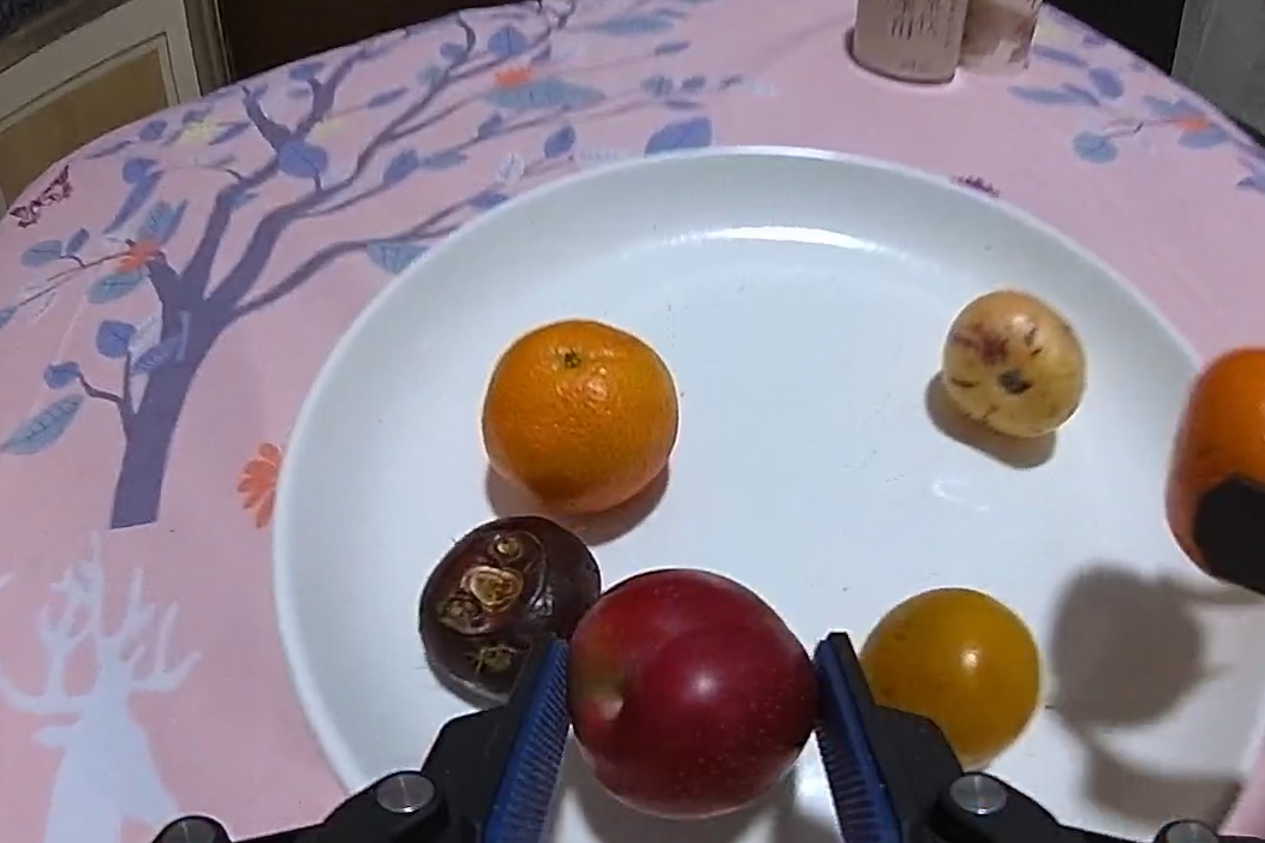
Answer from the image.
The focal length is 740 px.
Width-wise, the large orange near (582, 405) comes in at 45 mm.
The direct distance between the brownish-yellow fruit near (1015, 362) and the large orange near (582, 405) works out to 112 mm.
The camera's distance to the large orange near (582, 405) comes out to 160 mm.
